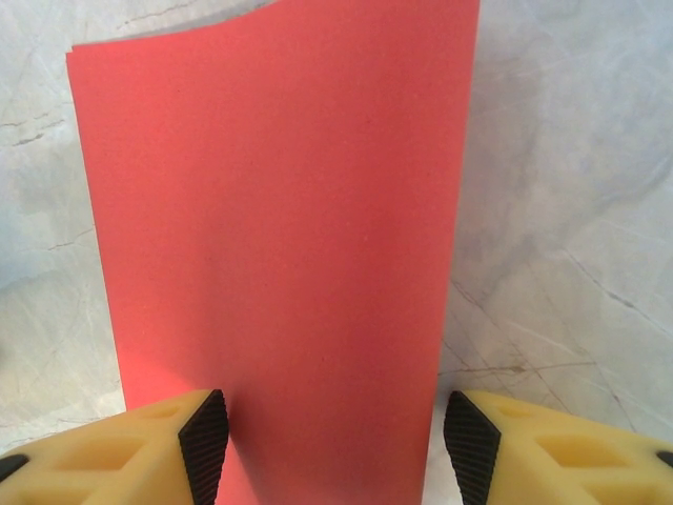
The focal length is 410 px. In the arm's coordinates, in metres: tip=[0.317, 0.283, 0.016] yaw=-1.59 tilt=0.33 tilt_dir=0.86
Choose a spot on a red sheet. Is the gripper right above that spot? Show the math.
Red sheet: at (271, 149)
Spot straight below the gripper: (338, 408)
Error right in the image ≈ -0.012 m
Error up in the image ≈ 0.057 m
Image right, in the arm's axes = (cos(yaw), sin(yaw)) = (cos(-1.59), sin(-1.59)) = (-0.019, -1.000)
Image up, in the arm's axes = (-sin(yaw), cos(yaw)) = (1.000, -0.019)
Move = error right * image right + error up * image up = -0.012 * (-0.019, -1.000) + 0.057 * (1.000, -0.019) = (0.057, 0.011) m
Target = tip + move = (0.317, 0.283) + (0.057, 0.011) = (0.374, 0.294) m
Distance to move = sqrt(0.057^2 + 0.011^2) = 0.058 m
Lined up (within 0.02 m)? 0.058 >= 0.02, so no
